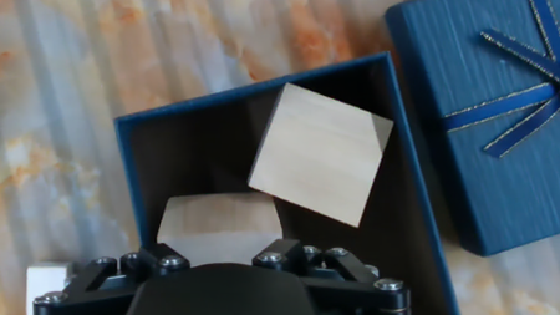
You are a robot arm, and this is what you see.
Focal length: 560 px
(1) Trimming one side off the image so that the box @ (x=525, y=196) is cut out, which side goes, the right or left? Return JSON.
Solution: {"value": "right"}
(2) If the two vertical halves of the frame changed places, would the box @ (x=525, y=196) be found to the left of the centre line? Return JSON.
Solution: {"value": "yes"}
